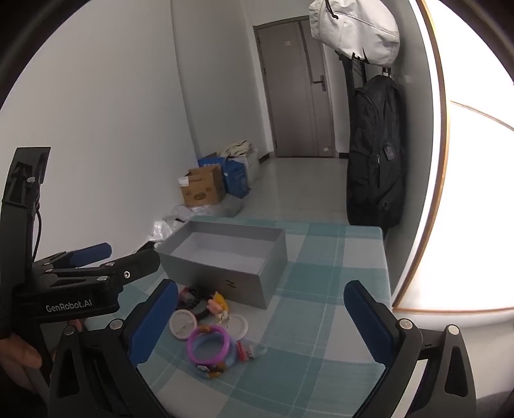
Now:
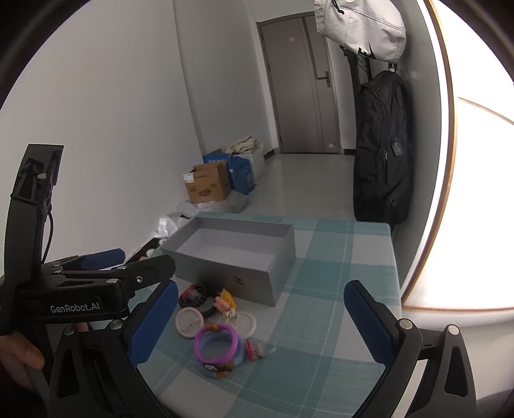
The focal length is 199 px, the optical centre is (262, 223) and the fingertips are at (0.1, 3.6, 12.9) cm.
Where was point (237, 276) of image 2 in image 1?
[229, 279]
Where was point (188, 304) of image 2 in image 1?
[182, 306]
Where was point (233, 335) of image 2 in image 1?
[225, 337]
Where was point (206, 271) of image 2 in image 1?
[199, 275]
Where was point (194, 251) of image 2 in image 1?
[188, 254]
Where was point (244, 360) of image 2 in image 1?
[236, 361]
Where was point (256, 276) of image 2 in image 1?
[247, 279]
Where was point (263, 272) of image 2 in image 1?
[254, 276]
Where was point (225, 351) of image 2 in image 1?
[217, 352]
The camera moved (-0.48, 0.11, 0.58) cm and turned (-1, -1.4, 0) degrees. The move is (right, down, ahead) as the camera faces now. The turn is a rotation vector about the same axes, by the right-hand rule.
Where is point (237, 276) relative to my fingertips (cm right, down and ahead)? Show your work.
Same point in image 1: (229, 279)
Lens distortion: small
Without the rotation = (229, 279) rotated by (1, 1.4, 0) degrees = (234, 275)
Parallax in x = 234 − 237 = -3 px, too small to triangulate
Estimated depth ≈ 23.0 cm
Right of the camera ≈ -3.0 cm
Down from the camera ≈ 6.3 cm
Offset = (right, down, depth) − fingertips = (-3.0, 6.3, 23.0) − (0.1, 3.6, 12.9) = (-3.1, 2.7, 10.1) cm
Would closing now pinch that exact spot? no
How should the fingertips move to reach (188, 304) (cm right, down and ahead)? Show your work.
Same point in image 1: (182, 306)
Lens distortion: too large to triangulate
Estimated depth ≈ 23.2 cm
Right of the camera ≈ -9.6 cm
Down from the camera ≈ 10.6 cm
Offset = (right, down, depth) − fingertips = (-9.6, 10.6, 23.2) − (0.1, 3.6, 12.9) = (-9.7, 7.0, 10.3) cm
Would closing now pinch that exact spot? no
